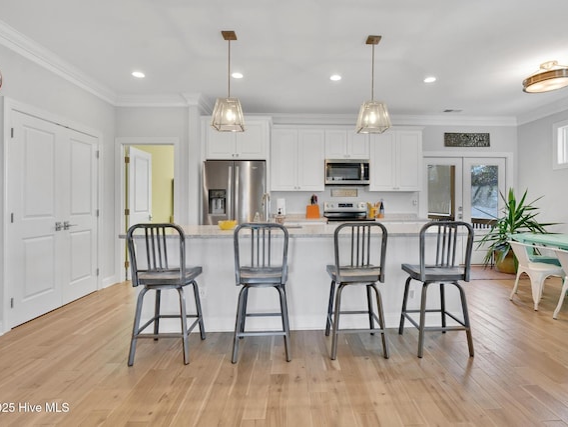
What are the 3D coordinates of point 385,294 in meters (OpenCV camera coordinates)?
(0.95, 0.75, 2.79)

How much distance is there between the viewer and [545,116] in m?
4.75

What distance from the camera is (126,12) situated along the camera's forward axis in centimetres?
255

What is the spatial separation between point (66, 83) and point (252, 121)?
228 centimetres

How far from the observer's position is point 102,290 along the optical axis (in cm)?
424

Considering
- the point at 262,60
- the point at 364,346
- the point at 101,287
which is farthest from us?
the point at 101,287

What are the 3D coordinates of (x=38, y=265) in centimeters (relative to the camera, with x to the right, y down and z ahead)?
(-253, 54, 328)

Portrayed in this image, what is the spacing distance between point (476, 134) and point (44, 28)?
6144 mm

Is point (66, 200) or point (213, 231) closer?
point (213, 231)

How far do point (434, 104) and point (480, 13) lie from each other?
7.84 ft

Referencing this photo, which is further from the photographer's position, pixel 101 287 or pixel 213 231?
pixel 101 287

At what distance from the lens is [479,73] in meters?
3.56

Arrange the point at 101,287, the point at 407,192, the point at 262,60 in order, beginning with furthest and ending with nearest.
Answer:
the point at 407,192 > the point at 101,287 > the point at 262,60

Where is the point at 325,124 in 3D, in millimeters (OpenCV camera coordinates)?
(733, -1536, 5249)

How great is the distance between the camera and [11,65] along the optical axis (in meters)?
2.94

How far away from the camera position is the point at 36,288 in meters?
3.26

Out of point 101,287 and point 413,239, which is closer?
point 413,239

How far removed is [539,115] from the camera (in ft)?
15.8

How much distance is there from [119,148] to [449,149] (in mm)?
5421

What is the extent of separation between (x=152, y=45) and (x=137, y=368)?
9.49 ft

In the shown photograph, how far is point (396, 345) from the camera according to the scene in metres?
2.46

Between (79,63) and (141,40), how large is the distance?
3.44 ft

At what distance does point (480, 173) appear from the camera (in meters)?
5.38
